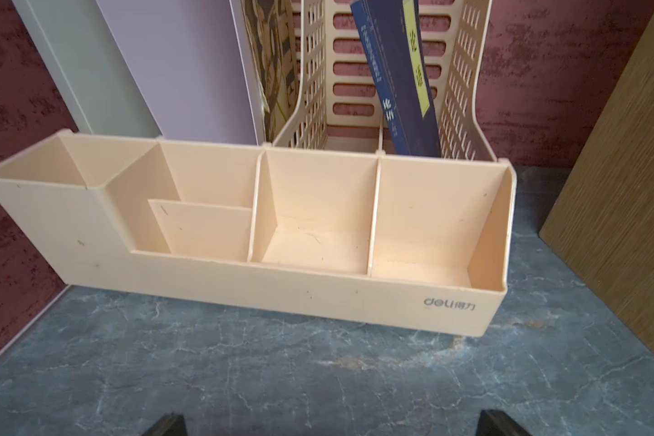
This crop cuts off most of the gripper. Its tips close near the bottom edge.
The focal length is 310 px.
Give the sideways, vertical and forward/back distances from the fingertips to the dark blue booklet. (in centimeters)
Should be 4.4 centimetres to the right, 10.0 centimetres up and 19.8 centimetres forward.
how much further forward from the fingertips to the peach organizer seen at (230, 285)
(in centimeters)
11.9 centimetres forward.
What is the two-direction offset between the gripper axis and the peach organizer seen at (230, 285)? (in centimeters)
To center the peach organizer seen at (230, 285) on the tool axis, the gripper moves 7.1 centimetres to the left and 2.7 centimetres down.
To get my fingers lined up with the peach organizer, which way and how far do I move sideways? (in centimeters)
7.1 centimetres to the left or so.
